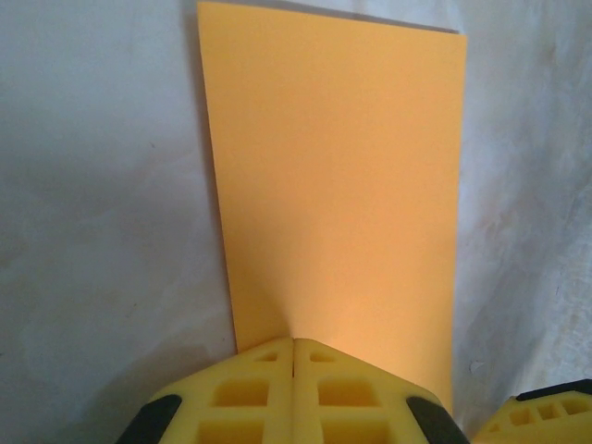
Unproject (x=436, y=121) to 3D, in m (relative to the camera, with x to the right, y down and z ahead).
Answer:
(0.048, -0.034, 0.120)

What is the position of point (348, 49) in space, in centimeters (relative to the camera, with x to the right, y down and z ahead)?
(1.5, -4.4, 9.1)

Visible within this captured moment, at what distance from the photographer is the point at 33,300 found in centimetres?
5.8

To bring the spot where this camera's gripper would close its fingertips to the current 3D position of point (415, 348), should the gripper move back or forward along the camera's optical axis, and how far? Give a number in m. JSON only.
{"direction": "forward", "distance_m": 0.042}

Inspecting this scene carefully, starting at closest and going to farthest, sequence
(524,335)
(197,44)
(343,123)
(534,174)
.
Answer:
1. (197,44)
2. (343,123)
3. (534,174)
4. (524,335)

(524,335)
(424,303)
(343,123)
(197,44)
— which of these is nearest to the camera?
(197,44)

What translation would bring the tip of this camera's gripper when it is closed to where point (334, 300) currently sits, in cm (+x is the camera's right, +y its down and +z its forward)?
(1.2, -1.3, 0.9)

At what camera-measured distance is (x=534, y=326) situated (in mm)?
222

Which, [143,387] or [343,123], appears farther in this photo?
[343,123]

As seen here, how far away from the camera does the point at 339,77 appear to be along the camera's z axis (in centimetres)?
9.0

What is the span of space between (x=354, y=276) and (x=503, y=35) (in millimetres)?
114

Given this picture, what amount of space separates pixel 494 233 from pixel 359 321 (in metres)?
0.09

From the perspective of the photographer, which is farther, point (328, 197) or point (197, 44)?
point (328, 197)

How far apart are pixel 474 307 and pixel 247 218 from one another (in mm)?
130

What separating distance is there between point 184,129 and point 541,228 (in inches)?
8.25

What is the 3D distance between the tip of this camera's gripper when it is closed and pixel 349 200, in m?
0.04

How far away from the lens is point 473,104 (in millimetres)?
134

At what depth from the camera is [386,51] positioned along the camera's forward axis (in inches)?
3.91

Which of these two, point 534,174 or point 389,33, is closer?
point 389,33

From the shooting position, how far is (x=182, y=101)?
6.8 cm

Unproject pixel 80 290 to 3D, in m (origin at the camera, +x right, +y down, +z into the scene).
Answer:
(-0.036, 0.011, 0.062)

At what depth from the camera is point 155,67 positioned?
0.06m

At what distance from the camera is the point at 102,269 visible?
2.52 inches

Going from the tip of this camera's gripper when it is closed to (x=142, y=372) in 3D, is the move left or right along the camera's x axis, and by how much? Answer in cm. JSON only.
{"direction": "left", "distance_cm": 3.0}

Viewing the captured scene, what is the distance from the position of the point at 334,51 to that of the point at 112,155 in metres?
0.06

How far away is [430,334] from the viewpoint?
0.14m

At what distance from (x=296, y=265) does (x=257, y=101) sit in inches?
1.59
